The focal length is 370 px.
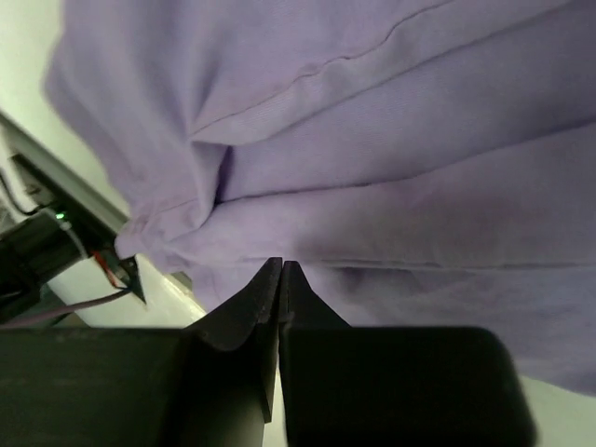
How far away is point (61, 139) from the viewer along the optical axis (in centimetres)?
29.7

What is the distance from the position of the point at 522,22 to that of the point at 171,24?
0.125 metres

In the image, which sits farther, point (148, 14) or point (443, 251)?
point (148, 14)

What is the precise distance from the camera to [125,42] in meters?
0.161

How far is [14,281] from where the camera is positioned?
1.103 feet

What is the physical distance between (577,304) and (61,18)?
26.6cm

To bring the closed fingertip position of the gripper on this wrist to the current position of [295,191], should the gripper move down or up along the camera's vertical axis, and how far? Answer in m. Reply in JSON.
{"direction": "up", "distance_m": 0.033}

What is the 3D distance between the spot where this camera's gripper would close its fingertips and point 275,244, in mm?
24

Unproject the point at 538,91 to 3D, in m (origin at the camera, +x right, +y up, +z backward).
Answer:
(0.059, 0.033, -0.088)

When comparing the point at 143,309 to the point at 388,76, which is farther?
the point at 143,309

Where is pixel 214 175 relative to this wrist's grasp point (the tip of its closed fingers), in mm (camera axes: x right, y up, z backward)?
(-33, 42, -24)

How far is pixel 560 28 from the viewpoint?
0.079 metres

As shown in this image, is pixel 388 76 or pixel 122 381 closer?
pixel 122 381

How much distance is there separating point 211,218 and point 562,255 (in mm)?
152

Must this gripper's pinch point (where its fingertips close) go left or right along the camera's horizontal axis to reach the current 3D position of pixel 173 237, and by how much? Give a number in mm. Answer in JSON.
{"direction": "left", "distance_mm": 67}

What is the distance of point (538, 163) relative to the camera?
0.095 m

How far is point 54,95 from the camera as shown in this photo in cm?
21.9

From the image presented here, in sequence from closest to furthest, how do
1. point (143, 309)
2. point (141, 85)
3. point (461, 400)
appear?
point (461, 400) < point (141, 85) < point (143, 309)

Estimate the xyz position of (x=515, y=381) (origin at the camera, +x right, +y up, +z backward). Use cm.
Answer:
(2.0, -1.4, -3.3)

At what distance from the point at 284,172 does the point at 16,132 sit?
354 millimetres

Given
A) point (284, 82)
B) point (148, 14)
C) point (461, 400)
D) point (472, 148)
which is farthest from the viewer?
point (148, 14)

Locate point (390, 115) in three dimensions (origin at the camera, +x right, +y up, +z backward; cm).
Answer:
(2.9, 3.6, -11.4)

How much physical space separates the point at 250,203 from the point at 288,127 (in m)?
0.047

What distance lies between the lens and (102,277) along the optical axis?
45.0cm

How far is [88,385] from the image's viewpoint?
0.101 ft

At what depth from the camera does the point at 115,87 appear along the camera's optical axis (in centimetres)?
18.7

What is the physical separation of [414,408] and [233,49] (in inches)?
5.41
